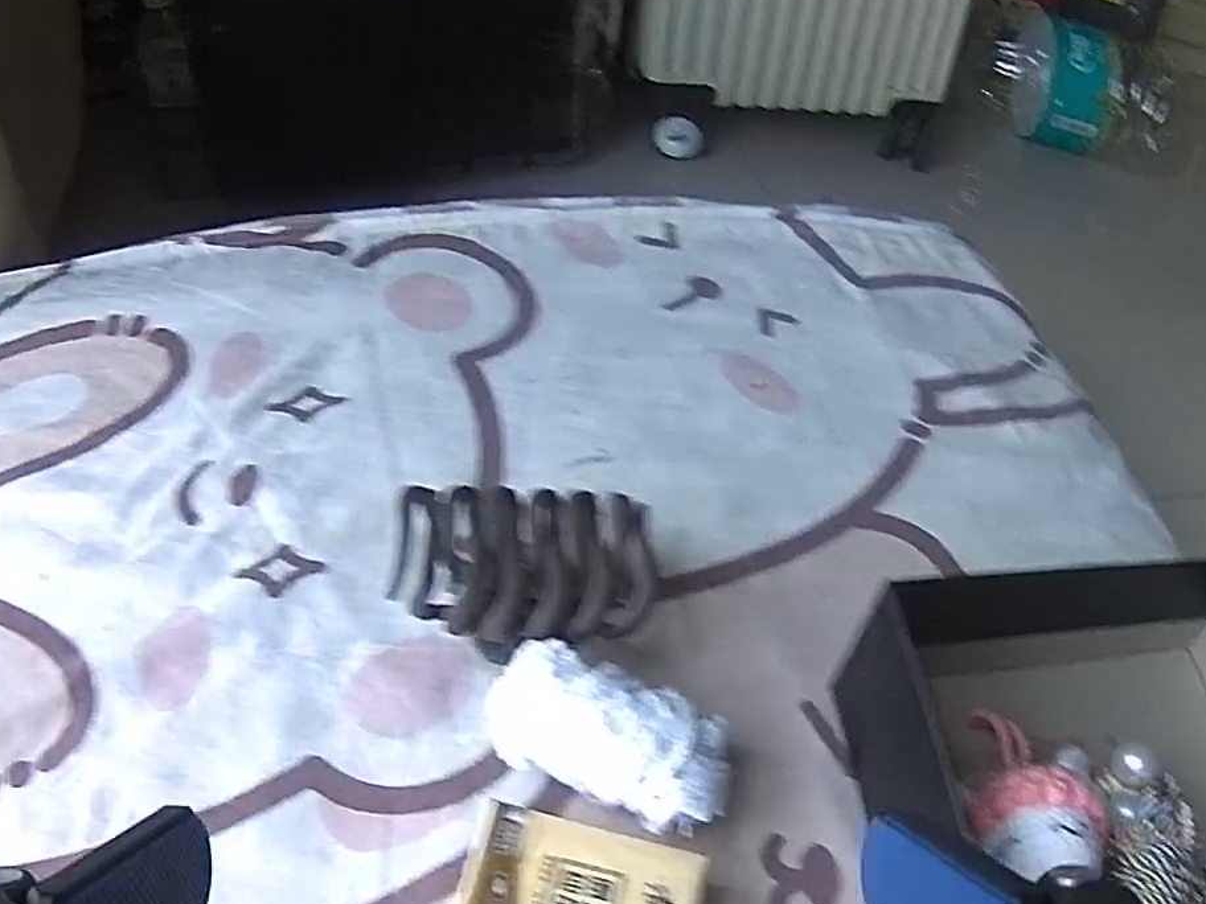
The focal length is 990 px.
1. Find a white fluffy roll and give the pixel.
(x=612, y=727)
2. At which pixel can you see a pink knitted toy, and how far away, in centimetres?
(x=1036, y=806), 29.0 cm
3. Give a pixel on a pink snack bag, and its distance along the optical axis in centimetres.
no pink snack bag in view
